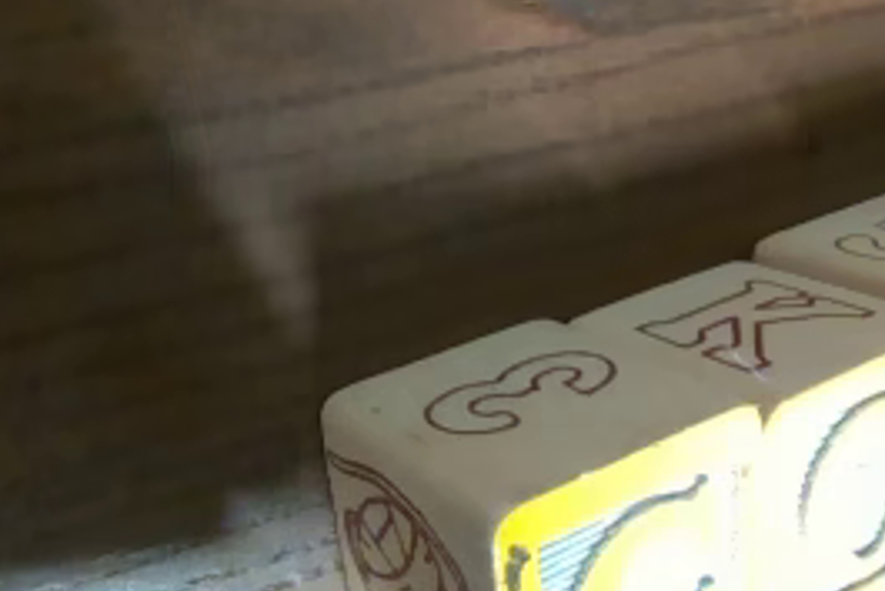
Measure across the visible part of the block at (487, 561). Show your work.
Actual span ~ 3.9 cm
Endpoints: (350, 588), (741, 514)
Apparent span = sqrt((741 - 350)**2 + (588 - 514)**2) = 398 px
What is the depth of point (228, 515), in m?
0.107
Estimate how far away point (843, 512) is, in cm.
10.5
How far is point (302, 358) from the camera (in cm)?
10.6
